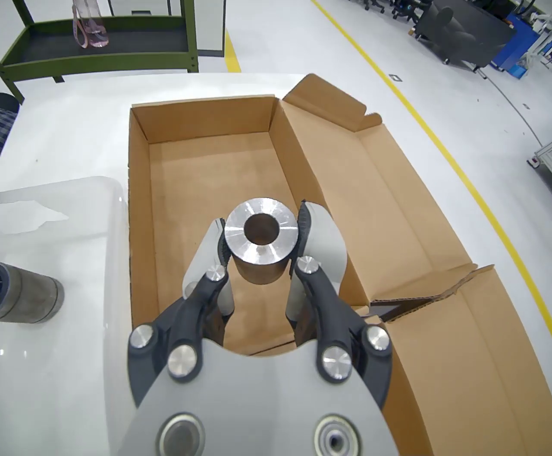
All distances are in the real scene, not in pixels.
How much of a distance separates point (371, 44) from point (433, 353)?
120.05 inches

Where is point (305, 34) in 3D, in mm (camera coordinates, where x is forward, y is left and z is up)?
(1973, -359, 1890)

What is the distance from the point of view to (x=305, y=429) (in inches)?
1.77

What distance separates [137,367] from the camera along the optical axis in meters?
0.061

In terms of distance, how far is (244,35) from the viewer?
1755mm

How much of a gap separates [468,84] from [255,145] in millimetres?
3512

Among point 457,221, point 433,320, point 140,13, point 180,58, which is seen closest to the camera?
point 433,320

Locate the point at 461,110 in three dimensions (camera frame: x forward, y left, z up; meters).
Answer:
(1.895, -1.923, 1.113)

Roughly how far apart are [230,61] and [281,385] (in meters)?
2.004

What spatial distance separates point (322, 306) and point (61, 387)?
0.295m

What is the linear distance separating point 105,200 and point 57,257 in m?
0.119

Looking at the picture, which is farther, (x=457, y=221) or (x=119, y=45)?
(x=457, y=221)

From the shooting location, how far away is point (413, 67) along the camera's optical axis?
212.0 centimetres

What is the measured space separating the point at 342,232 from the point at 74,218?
29.8 centimetres

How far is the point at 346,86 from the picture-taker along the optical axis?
1.625 m

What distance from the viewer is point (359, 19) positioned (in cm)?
251.3

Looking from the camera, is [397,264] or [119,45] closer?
[397,264]

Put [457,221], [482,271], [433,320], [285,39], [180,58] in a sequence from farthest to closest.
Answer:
[285,39] → [457,221] → [180,58] → [482,271] → [433,320]

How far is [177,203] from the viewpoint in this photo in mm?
290

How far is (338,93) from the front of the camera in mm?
342

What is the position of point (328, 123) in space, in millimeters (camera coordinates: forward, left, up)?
(373, -107, 180)

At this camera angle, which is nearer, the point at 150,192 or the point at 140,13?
the point at 150,192

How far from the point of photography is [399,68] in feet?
6.624
